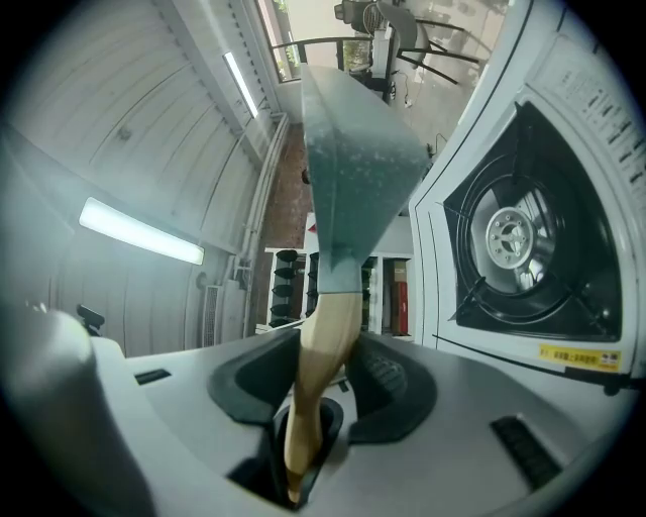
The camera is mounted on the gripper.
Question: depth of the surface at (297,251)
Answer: Around 1795 mm.

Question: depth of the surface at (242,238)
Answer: Around 2394 mm.

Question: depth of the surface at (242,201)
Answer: Around 2367 mm.

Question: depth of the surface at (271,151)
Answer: Around 2558 mm.

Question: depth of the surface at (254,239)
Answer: Around 2349 mm.

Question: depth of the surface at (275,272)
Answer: Around 1742 mm.

